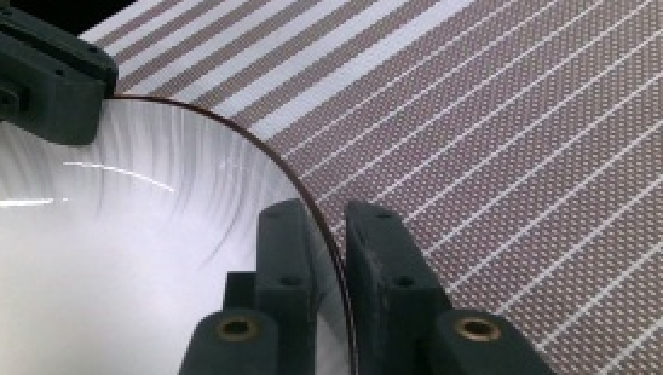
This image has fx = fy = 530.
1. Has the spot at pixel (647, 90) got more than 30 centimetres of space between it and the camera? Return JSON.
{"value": false}
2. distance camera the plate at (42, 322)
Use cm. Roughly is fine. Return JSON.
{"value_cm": 16}
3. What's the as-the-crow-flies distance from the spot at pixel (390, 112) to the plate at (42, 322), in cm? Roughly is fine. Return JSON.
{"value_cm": 14}
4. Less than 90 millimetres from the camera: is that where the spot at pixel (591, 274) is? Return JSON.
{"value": false}
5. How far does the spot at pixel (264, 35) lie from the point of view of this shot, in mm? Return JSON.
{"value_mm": 244}
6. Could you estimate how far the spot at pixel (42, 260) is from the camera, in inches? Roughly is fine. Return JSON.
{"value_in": 6}
